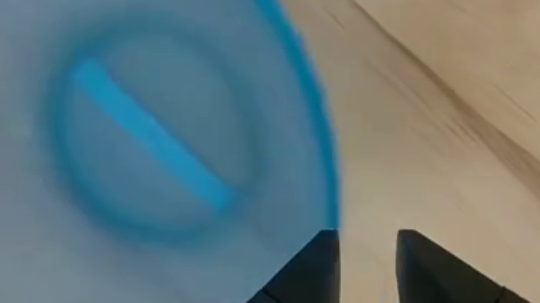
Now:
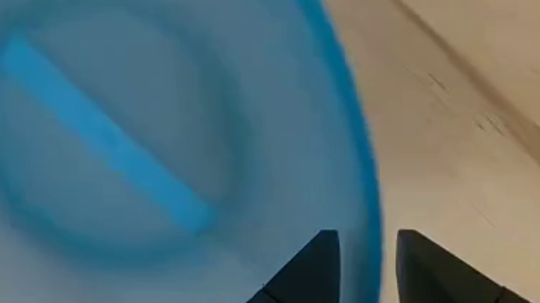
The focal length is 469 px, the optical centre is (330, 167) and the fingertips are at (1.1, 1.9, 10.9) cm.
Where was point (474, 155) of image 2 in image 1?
[449, 153]
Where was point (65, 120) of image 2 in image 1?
[120, 122]
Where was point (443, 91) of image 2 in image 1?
[422, 101]
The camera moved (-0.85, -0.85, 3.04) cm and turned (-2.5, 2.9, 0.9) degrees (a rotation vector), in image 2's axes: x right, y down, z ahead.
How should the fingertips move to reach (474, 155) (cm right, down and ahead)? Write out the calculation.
In image 1: (449, 153)
Lens distortion: small
Without the rotation = (449, 153) rotated by (2.5, -2.9, -0.9) degrees = (424, 131)
Shift in x = 424 − 474 = -50 px
Pixels from centre = 424 − 330 = 94 px
Depth = (focal length × move right − pixels from centre × move ahead) / shift = (469 × (-0.85) − 94 × 3.04) / (-50) = (-398.65 − 285.76) / (-50) = -684.41 / (-50) = 13.7 cm
Right of the camera = (x − centre x) × depth / focal length = (474 − 330) × 13.7 / 469 = 4.2 cm
Down from the camera = (y − centre y) × depth / focal length = (155 − 167) × 13.7 / 469 = -0.4 cm
From the fingertips = (right, down, depth) − fingertips = (4.2, -0.4, 13.7) − (1.1, 1.9, 10.9) = (3.1, -2.3, 2.8) cm
If I closed now, would that point be between the fingertips? no
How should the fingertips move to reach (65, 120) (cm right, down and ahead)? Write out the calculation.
In image 1: (120, 122)
Lens distortion: small
Without the rotation = (120, 122) rotated by (2.5, -2.9, -0.9) degrees = (89, 103)
Shift in x = 89 − 65 = 24 px
Pixels from centre = 89 − 330 = -241 px
Depth = (focal length × move right − pixels from centre × move ahead) / shift = (469 × (-0.85) − (-241) × 3.04) / 24 = (-398.65 − (-732.64)) / 24 = 333.99 / 24 = 13.9 cm
Right of the camera = (x − centre x) × depth / focal length = (65 − 330) × 13.9 / 469 = -7.9 cm
Down from the camera = (y − centre y) × depth / focal length = (120 − 167) × 13.9 / 469 = -1.4 cm
From the fingertips = (right, down, depth) − fingertips = (-7.9, -1.4, 13.9) − (1.1, 1.9, 10.9) = (-9.0, -3.3, 3.0) cm
If I closed now, would that point be between the fingertips? no
